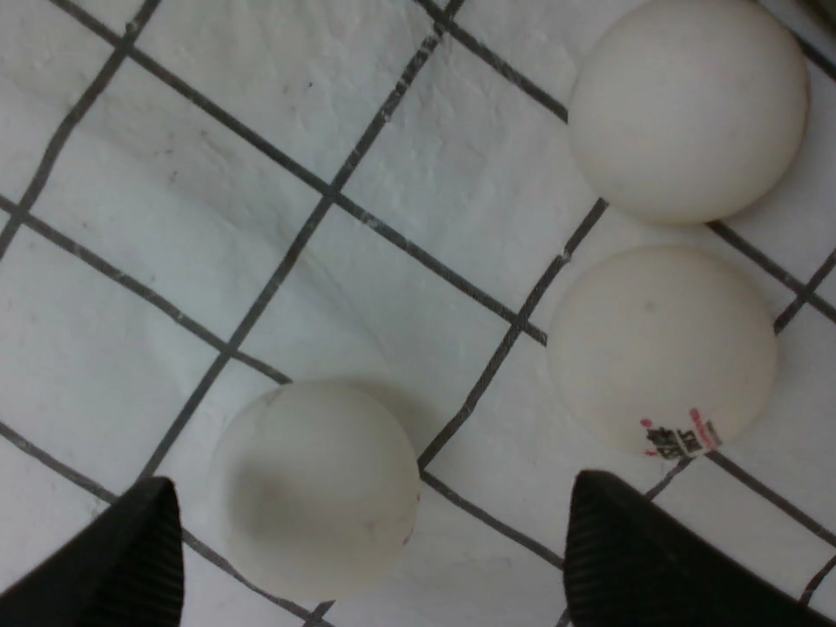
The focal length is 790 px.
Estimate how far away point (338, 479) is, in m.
0.14
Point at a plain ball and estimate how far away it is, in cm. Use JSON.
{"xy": [316, 487], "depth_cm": 14.4}
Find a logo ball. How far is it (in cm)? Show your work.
Location: (661, 347)
Edges: (643, 454), (683, 247)
Apparent size = sqrt((683 - 643)^2 + (454 - 247)^2) = 211 px
Actual size: about 3.9 cm
Depth = focal length * actual size / apparent size = 790 * 3.9 / 211 = 14.6 cm
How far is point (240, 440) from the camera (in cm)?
15.7
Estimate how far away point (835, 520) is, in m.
0.18
